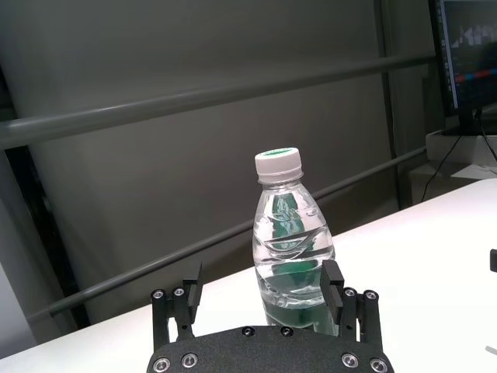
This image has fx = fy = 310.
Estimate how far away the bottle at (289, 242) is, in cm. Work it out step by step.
True size ≈ 5.7 cm
Endpoints: (253, 244), (332, 240)
Size in the image = √((332 - 253)² + (244 - 240)²) = 79 px
Depth = focal length · true size / size in the image = 310 · 5.7 / 79 = 22.4 cm
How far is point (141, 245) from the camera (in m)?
0.81
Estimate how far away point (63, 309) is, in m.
0.60
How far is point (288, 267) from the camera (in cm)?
20.8
